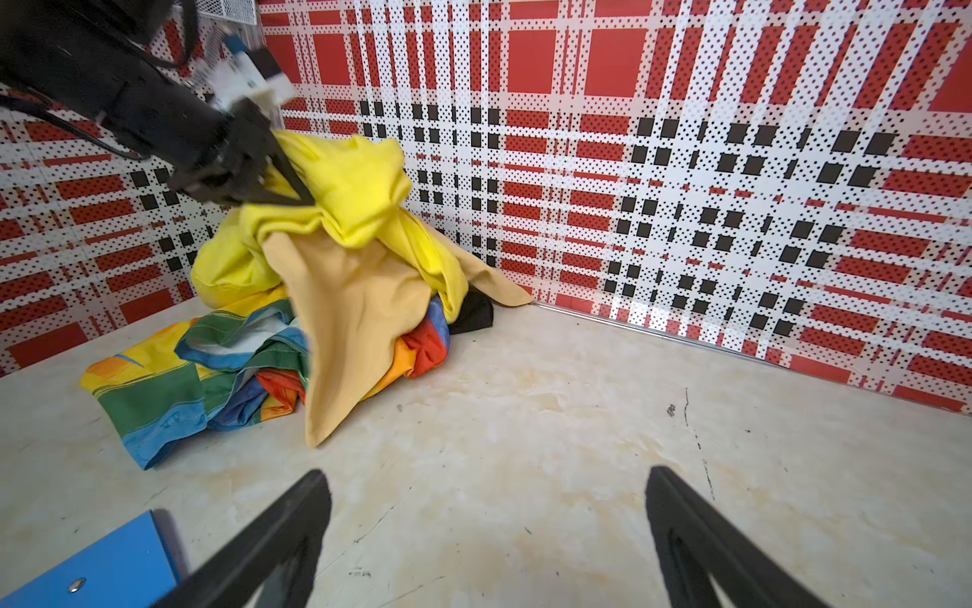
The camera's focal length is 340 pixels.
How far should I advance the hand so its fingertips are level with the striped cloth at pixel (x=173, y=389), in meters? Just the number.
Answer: 0.191
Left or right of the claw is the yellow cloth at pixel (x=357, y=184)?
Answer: left
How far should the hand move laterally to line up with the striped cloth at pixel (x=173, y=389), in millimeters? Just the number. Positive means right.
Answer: -296
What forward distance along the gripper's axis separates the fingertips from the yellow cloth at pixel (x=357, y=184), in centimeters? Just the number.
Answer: 30.8
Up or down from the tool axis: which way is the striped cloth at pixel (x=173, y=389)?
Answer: down
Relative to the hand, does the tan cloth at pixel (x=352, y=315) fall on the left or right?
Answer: left
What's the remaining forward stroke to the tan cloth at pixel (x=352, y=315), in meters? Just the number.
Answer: 0.270
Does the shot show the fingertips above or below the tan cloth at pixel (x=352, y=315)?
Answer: below
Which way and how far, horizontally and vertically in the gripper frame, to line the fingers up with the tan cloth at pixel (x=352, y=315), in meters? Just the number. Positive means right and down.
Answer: -0.149, 0.100
